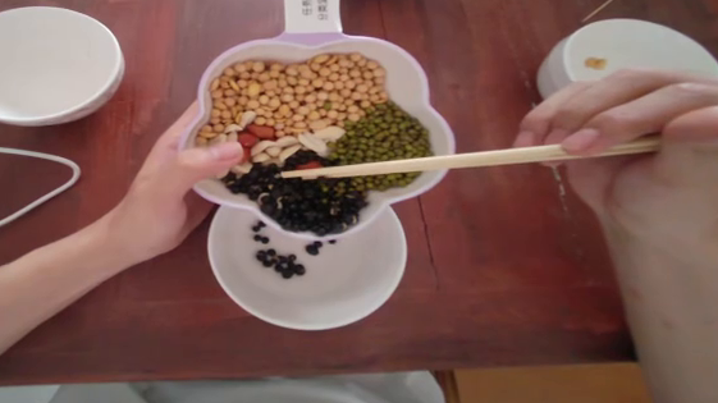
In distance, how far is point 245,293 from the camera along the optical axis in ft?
0.841

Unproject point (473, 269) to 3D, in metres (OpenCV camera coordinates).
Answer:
(0.077, 0.060, 0.352)

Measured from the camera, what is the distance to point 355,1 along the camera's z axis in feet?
1.143

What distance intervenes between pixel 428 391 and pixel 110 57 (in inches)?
20.83

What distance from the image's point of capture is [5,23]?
0.635ft

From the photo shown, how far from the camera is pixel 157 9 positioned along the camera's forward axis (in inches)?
11.39

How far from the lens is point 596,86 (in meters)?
0.203

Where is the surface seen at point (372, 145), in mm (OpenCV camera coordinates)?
(8, -41, 238)

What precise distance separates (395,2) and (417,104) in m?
0.218

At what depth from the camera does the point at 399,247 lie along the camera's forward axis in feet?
0.909

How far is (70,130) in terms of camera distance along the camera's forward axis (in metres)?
0.266

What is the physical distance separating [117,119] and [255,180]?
151 millimetres

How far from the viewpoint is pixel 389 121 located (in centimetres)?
23.9

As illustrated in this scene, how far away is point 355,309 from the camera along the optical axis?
270 millimetres

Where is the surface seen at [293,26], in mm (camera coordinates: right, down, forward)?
(-28, -114, 184)

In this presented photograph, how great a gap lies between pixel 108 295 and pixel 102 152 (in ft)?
0.443
